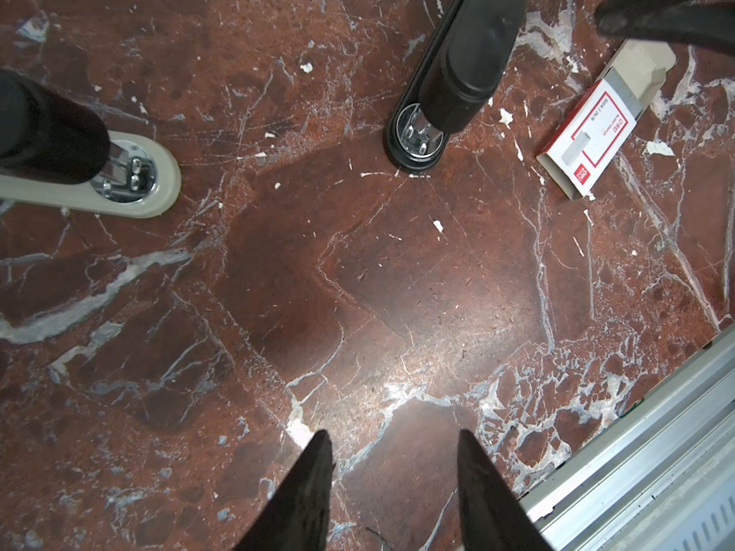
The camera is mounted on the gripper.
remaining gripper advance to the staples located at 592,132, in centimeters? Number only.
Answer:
16.4
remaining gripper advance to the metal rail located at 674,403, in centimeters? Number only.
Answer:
11.1
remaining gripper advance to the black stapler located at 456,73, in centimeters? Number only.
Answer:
8.2
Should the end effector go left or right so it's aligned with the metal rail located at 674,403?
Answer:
right
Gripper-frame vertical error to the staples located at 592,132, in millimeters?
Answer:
70 up
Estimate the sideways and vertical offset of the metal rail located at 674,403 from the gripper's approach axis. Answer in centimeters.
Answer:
22.1 right; 10.9 down
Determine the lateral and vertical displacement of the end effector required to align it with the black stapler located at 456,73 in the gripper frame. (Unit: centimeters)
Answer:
2.7 right; 9.7 up
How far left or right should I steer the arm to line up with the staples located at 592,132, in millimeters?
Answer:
136 right
